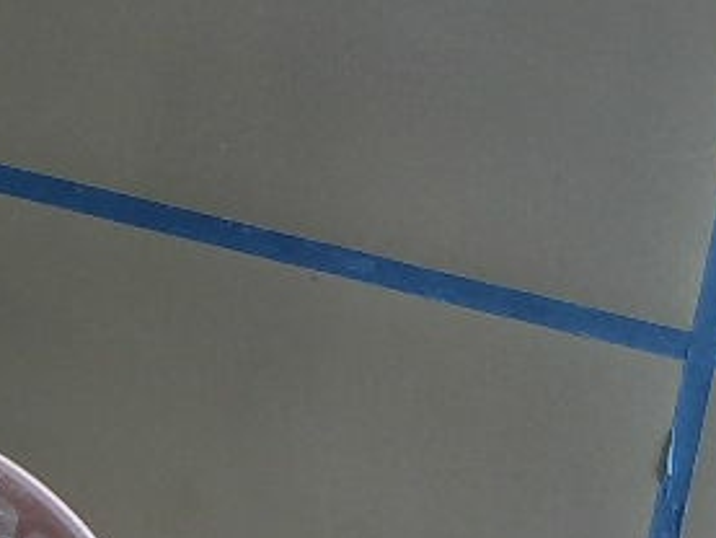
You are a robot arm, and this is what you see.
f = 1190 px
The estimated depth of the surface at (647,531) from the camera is 40.5 centimetres.
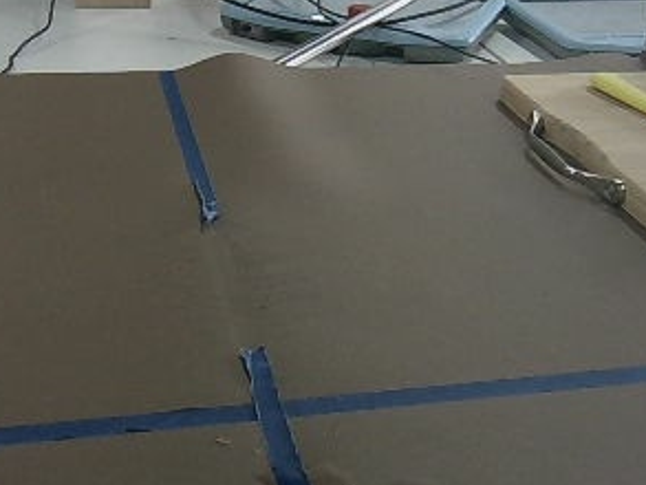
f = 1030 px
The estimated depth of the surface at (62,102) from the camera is 63.8 centimetres.
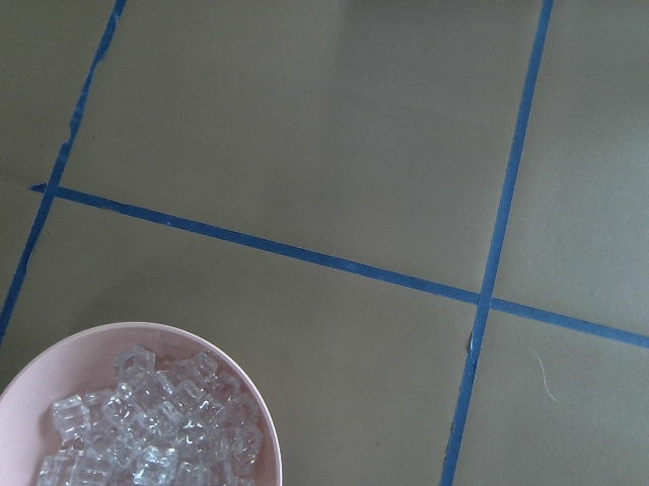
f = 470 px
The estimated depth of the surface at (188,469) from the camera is 35.0 centimetres.
